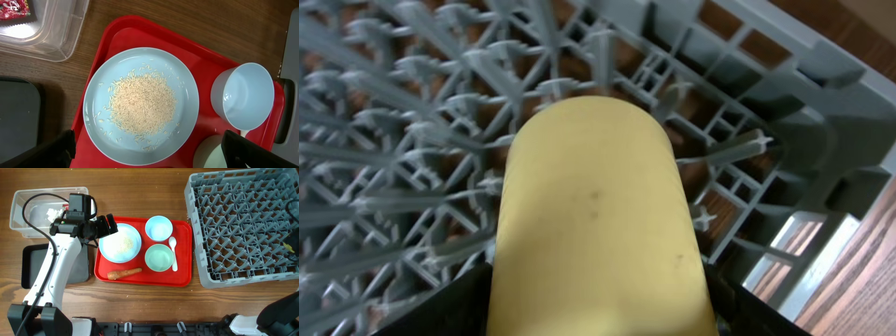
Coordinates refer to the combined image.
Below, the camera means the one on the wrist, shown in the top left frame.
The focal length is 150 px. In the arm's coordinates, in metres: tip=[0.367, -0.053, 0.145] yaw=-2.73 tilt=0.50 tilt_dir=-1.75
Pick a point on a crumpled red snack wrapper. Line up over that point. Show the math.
Crumpled red snack wrapper: at (13, 8)
Where the gripper would land: (121, 101)
Offset right in the picture ≈ -0.132 m
Offset up in the picture ≈ 0.121 m
Picture right, in the arm's axes = (cos(yaw), sin(yaw)) = (cos(-2.73), sin(-2.73)) = (-0.916, -0.400)
Picture up, in the arm's axes = (-sin(yaw), cos(yaw)) = (0.400, -0.916)
Move = offset right · picture right + offset up · picture up = -0.132 · (-0.916, -0.400) + 0.121 · (0.400, -0.916) = (0.169, -0.058) m
Target = tip + move = (0.367, -0.053) + (0.169, -0.058) = (0.536, -0.111) m
Length of the move = √(0.169² + (-0.058)²) = 0.179 m
Lined up before the move (within 0.02 m)? 0.179 ≥ 0.02, so no
